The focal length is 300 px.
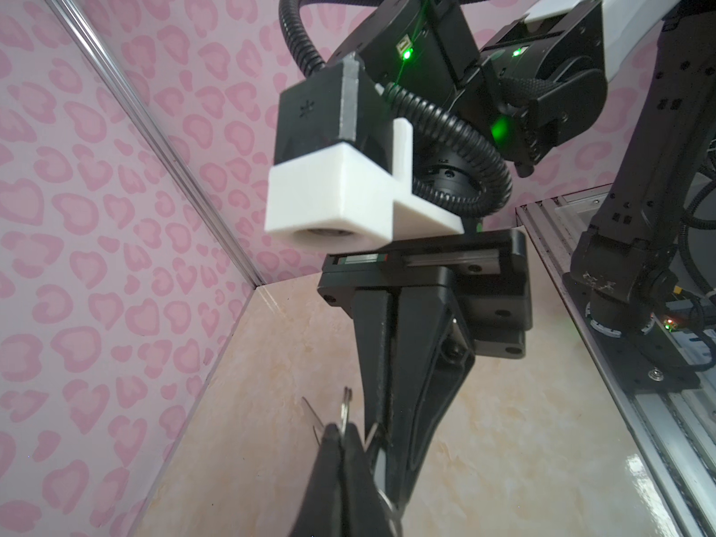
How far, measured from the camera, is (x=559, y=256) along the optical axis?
1.885 ft

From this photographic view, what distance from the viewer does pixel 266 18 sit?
1.801 ft

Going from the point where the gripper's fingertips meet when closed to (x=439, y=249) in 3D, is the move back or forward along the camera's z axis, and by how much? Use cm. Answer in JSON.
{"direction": "forward", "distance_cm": 4.8}

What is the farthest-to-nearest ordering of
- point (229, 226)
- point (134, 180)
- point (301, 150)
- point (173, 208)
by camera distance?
point (229, 226) → point (173, 208) → point (134, 180) → point (301, 150)

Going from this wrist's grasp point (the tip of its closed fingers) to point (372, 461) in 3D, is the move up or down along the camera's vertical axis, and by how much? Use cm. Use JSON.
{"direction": "down", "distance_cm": 2.1}

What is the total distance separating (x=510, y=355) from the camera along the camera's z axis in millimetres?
160

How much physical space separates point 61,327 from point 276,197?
600 mm

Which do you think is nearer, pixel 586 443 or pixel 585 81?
pixel 585 81

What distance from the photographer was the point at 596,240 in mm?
381

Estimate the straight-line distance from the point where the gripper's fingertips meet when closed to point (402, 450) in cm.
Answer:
4.0

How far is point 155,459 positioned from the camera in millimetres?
551

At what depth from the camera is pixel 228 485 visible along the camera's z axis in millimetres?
472

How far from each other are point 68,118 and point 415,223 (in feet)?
2.402

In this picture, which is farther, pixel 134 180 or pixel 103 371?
pixel 134 180

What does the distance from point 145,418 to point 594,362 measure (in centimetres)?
75.0

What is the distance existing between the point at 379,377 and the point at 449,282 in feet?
0.159

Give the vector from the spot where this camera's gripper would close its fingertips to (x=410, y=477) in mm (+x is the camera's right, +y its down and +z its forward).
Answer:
(28, 29, 32)

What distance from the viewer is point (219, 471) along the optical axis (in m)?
0.494

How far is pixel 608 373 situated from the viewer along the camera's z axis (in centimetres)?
40.7

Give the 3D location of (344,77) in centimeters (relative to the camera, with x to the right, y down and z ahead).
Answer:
(-0.4, -4.8, 8.1)

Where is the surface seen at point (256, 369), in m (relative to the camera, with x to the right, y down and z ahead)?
(-0.223, 0.205, 0.638)

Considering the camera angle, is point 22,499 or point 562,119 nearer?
point 562,119

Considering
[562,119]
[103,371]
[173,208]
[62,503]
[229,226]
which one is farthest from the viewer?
[229,226]

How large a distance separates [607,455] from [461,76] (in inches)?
16.10

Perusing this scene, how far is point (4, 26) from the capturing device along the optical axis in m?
0.457

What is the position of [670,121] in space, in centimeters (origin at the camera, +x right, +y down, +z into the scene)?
(29.0, -12.8, 30.2)

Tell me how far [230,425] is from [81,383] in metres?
0.253
